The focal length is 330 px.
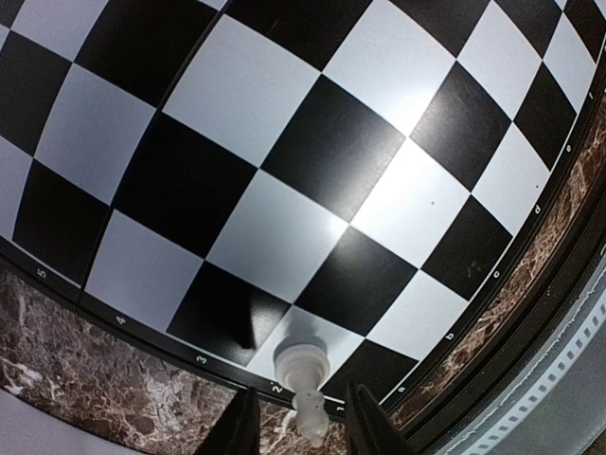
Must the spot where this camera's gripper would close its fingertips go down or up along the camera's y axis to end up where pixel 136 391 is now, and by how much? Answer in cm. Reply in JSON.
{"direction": "down", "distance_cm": 2.3}

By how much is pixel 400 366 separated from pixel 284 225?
0.254 feet

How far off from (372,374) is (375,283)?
0.141ft

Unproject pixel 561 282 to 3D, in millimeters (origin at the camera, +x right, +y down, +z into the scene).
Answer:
(158, 32, 145)

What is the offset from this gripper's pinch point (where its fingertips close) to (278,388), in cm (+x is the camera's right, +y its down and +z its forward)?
(-0.9, 0.7, 2.2)

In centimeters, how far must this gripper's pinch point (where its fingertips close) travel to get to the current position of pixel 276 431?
7.5

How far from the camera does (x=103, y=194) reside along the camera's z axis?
8.3 centimetres

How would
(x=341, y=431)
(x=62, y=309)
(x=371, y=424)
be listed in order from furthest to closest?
1. (x=341, y=431)
2. (x=62, y=309)
3. (x=371, y=424)

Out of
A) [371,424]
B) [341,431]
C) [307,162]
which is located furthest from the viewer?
[341,431]

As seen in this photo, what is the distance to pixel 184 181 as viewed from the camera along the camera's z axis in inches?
3.38

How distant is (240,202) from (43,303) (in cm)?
10.2

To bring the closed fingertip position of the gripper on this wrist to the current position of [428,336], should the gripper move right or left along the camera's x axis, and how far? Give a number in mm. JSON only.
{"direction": "right", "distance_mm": 50}

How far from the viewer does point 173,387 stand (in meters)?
0.129

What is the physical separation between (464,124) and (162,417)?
0.181 metres

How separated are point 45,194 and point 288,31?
0.087 meters

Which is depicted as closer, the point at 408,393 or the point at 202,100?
the point at 202,100

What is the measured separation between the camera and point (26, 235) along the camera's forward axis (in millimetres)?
83

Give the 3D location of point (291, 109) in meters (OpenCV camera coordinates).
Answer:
(-0.001, -0.032, 0.084)

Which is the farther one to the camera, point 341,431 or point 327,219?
point 341,431

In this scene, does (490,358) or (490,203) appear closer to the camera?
(490,203)

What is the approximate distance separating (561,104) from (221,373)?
0.169 m

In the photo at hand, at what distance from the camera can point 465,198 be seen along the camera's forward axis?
99 millimetres

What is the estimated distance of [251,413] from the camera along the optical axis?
0.083 meters

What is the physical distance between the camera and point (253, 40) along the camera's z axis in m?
0.076

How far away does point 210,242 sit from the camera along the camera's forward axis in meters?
0.093

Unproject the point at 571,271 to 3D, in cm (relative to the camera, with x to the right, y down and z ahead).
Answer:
(16.5, 2.6, 14.4)

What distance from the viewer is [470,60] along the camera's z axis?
8.4 cm
